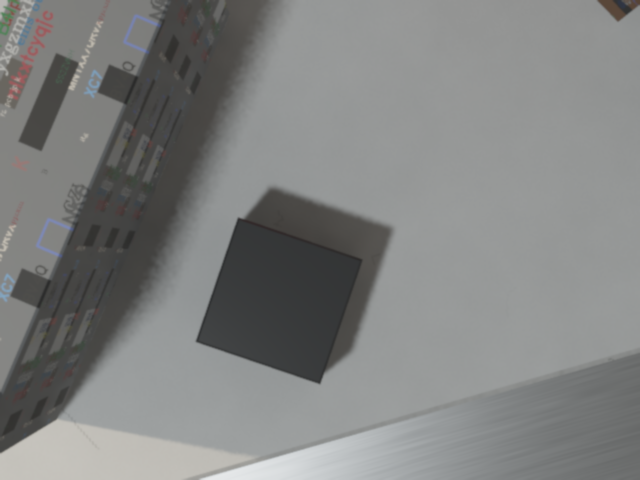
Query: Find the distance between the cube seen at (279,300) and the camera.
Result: around 72.3 cm
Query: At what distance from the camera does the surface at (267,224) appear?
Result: around 76.8 cm
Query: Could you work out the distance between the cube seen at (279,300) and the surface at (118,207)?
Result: around 8.1 cm
